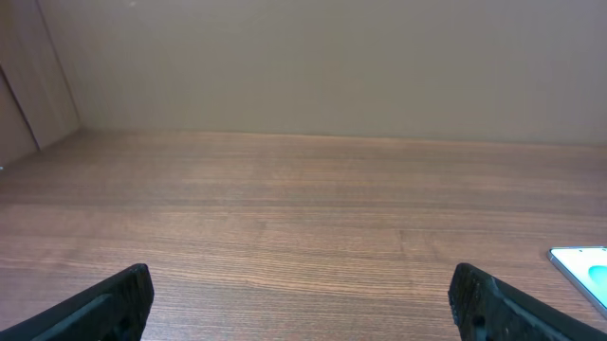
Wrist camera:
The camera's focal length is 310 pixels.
Lining my fingers up with the phone located at (x=580, y=261) takes a sideways move of 29.4 cm to the right.
Moving straight along its axis, the tool tip reaches the level of the phone located at (x=580, y=261) after 17.8 cm.
